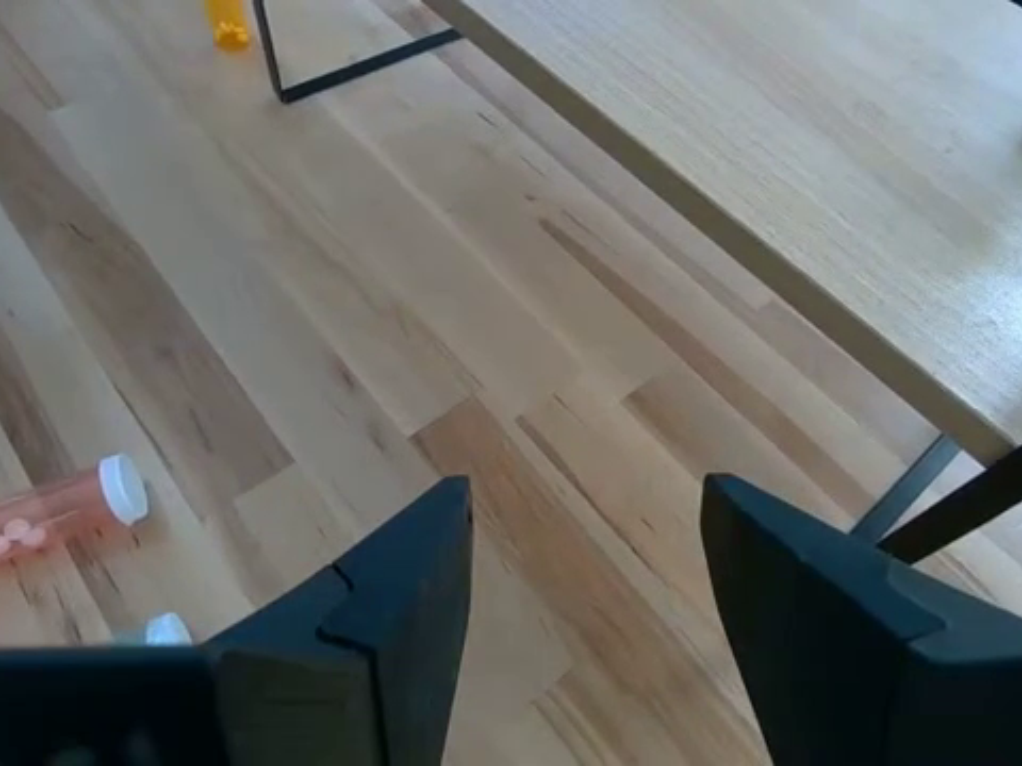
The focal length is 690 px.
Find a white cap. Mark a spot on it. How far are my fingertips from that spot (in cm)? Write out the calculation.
Where the fingertips would meet: at (601, 501), depth ~ 10.9 cm
White cap: at (124, 488), depth ~ 25.6 cm
Ahead = object depth - fingertip depth = 25.6 - 10.9 = 14.7 cm
Right of the fingertips ~ -16.4 cm
Down from the fingertips ~ 2.1 cm
Distance = sqrt(ahead**2 + right**2 + down**2) = sqrt(14.7**2 + (-16.4)**2 + 2.1**2) = 22.1 cm
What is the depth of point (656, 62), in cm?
22.7
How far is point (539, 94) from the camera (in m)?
0.23
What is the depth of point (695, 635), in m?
0.27
